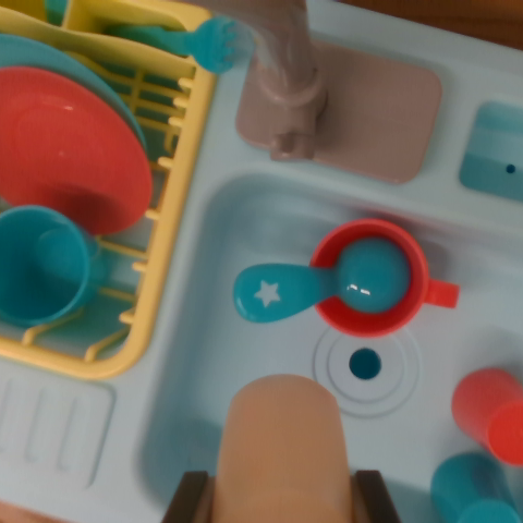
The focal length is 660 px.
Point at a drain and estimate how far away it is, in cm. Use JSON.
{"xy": [365, 363], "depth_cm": 37.1}
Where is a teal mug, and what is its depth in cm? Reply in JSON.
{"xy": [35, 267], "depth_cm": 36.9}
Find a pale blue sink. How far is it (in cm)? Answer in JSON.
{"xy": [204, 360], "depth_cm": 37.0}
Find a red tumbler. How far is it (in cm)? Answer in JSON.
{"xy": [500, 416], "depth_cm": 31.1}
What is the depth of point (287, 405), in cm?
16.2
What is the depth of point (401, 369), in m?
0.368
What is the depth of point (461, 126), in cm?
30.0
